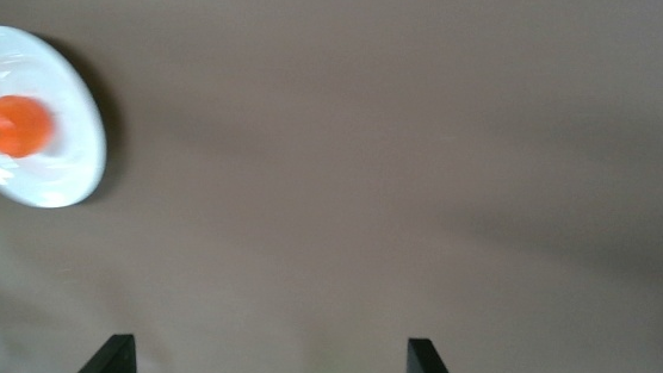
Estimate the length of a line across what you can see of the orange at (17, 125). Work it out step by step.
Actual span ≈ 7.3 cm
Opposite edges: (17, 95), (17, 157)
Apparent span = 157 − 95 = 62 px
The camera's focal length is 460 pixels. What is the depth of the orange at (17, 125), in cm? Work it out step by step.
Depth = focal length × actual span ÷ apparent span = 460 × 7.3 ÷ 62 = 54.2 cm
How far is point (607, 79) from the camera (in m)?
0.389
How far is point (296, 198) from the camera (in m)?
0.520
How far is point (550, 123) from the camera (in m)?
0.415
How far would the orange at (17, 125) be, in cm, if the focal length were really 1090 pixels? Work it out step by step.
Depth = focal length × actual span ÷ apparent span = 1090 × 7.3 ÷ 62 = 128.3 cm
